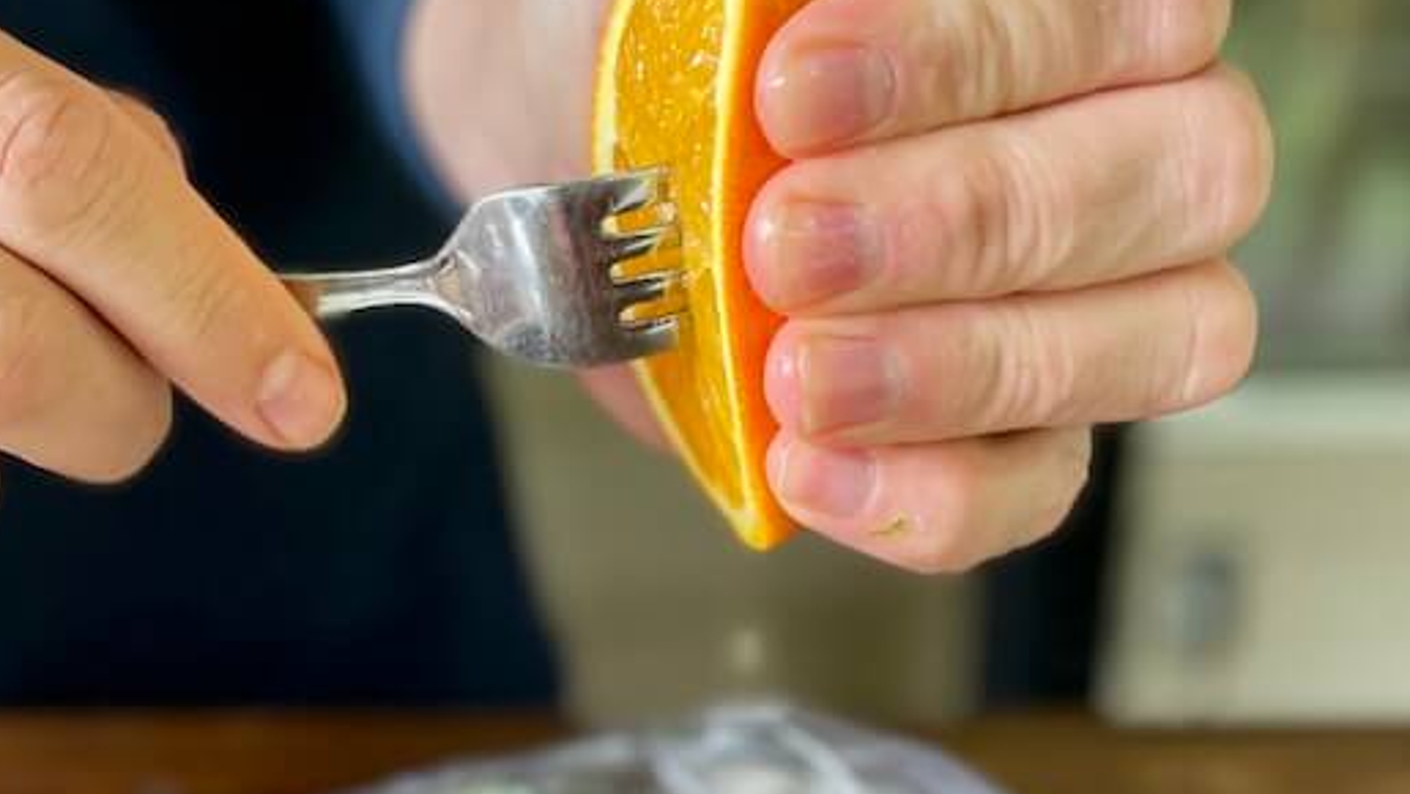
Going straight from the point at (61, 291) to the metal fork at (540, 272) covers 61 mm.
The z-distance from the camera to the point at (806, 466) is 403 mm.
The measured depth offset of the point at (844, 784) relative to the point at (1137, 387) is 78 mm.
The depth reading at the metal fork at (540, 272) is 391 mm.
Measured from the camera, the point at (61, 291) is 385 mm away.
